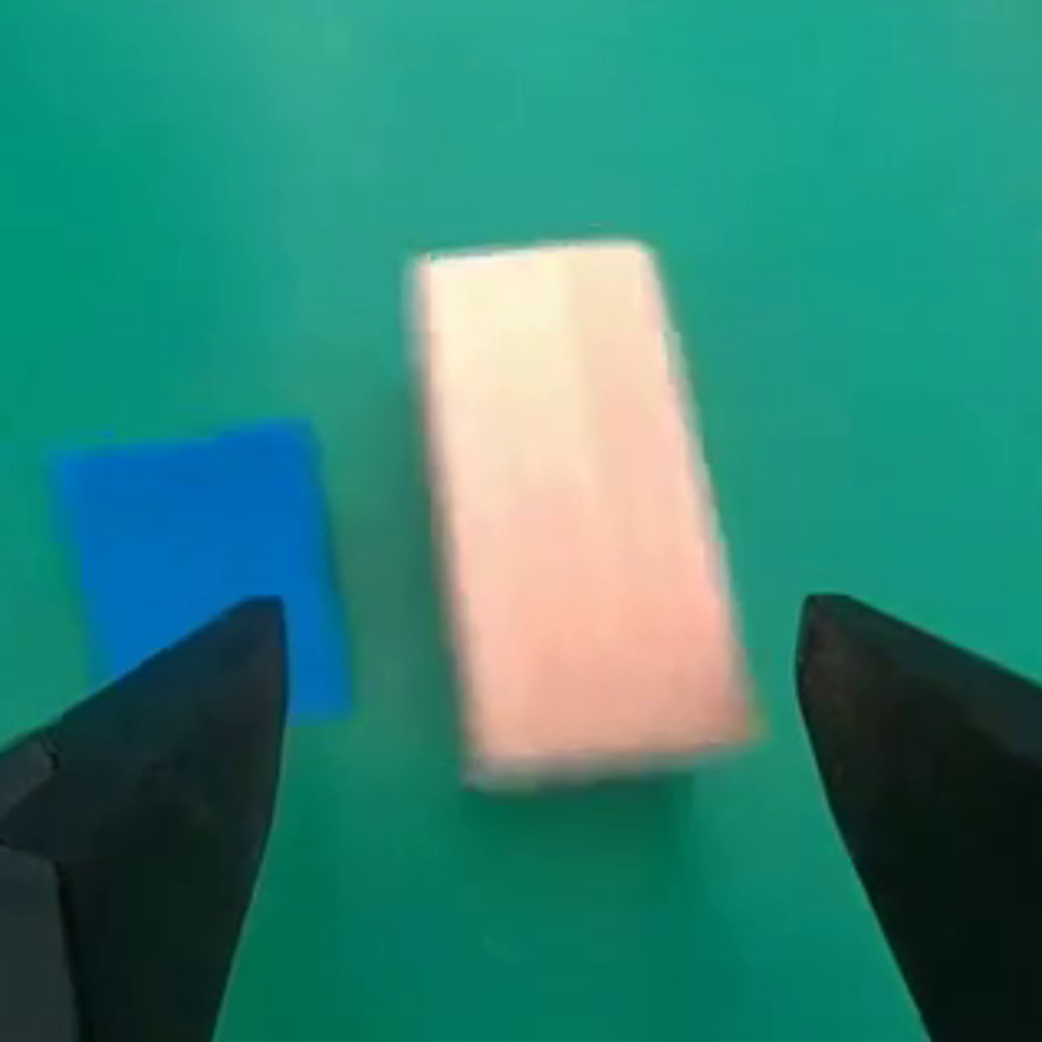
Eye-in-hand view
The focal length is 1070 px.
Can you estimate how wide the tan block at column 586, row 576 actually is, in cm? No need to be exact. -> 3 cm
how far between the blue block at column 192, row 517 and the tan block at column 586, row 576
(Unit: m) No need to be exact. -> 0.04 m
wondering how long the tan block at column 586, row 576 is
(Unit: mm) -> 60 mm
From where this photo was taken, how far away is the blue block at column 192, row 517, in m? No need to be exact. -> 0.12 m
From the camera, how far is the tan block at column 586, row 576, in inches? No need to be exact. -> 4 in
